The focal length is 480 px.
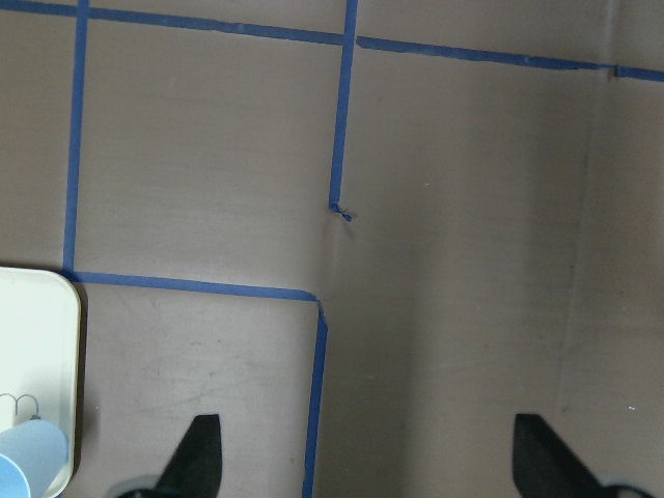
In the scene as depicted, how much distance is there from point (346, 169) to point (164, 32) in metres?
0.206

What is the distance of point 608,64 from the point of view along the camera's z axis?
455 millimetres

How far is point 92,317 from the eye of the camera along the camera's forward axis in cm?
45.2

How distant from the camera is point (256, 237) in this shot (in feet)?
1.484

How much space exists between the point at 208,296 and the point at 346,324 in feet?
0.438

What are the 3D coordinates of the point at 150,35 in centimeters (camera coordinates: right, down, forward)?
(-16.6, -19.5, 43.6)

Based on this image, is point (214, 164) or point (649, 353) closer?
point (214, 164)

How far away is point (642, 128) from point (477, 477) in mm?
377

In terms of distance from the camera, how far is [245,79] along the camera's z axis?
44.2 centimetres

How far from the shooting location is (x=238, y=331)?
45.8cm

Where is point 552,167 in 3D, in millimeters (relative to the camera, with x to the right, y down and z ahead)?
(208, -80, 459)

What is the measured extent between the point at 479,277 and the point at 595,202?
0.132m

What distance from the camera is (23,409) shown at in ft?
1.494

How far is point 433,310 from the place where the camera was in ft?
1.522

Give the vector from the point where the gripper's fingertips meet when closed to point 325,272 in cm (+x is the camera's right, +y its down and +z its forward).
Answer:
(-2.1, -3.7, 29.7)

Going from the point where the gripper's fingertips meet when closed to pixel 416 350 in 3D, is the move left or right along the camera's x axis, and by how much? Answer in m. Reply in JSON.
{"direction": "right", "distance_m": 0.067}

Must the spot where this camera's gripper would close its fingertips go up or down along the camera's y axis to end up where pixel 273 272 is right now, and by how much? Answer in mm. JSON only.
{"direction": "up", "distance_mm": 37}

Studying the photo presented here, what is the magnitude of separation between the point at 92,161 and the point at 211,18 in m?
0.170

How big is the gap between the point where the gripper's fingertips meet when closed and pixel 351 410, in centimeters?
32.3

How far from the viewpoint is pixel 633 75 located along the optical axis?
0.456 meters

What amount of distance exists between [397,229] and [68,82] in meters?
0.330

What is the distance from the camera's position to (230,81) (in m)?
0.441

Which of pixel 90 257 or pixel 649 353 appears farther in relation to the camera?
pixel 649 353

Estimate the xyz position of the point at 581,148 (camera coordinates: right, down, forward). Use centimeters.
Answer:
(23.6, -9.8, 45.9)
